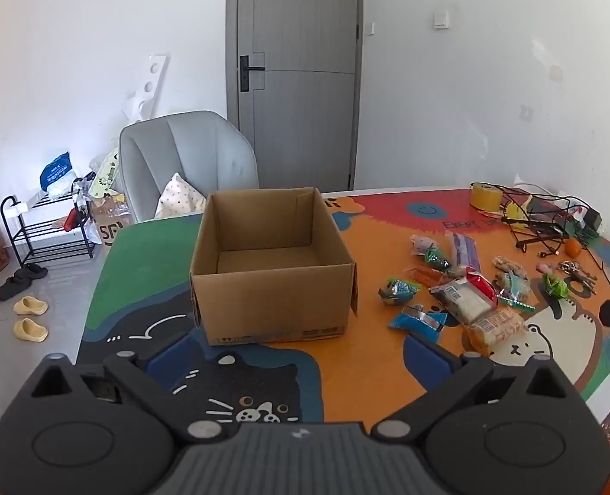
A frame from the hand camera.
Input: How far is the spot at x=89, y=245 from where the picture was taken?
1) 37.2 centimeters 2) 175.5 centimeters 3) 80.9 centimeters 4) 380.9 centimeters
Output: 2
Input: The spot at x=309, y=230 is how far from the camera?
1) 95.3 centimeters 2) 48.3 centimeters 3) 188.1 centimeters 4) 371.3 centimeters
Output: 2
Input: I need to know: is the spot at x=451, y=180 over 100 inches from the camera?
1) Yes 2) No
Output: 2
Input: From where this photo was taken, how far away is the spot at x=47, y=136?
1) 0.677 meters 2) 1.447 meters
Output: 2
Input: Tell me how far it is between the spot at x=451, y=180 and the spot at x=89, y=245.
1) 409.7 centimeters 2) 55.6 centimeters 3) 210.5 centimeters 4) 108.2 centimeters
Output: 3
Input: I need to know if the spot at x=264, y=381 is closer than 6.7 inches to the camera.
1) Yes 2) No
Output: 2
